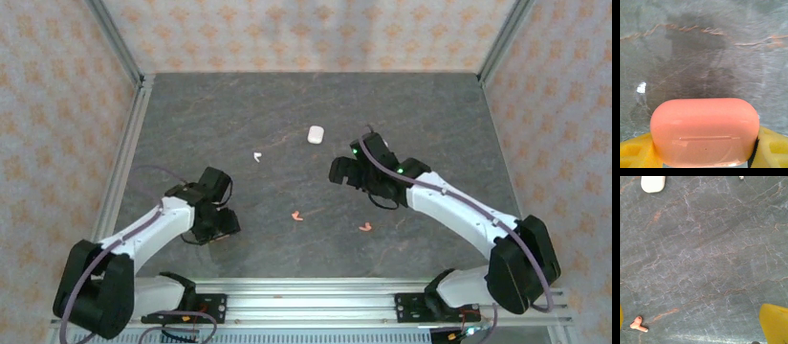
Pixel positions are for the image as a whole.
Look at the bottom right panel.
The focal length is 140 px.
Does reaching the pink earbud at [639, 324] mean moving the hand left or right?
Should be left.
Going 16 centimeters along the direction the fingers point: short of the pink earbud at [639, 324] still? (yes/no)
no
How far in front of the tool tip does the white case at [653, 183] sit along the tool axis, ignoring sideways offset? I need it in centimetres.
20 centimeters in the pointing direction.
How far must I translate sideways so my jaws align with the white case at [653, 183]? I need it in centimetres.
About 7 centimeters left, I think.
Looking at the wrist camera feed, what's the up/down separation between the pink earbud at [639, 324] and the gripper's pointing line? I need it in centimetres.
Nudge it 14 centimeters down.
